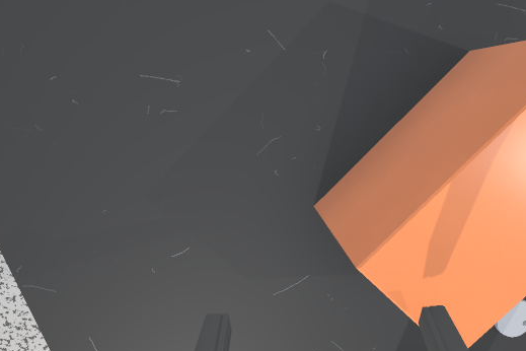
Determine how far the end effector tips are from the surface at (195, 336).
About 113 mm straight-line.
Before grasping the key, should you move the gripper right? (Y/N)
Y
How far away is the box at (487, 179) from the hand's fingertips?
approx 75 mm
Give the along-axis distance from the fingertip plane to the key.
67 mm more.
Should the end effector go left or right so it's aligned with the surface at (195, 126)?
Left, no doubt.
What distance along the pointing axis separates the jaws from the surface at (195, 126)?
About 86 mm, forward only.
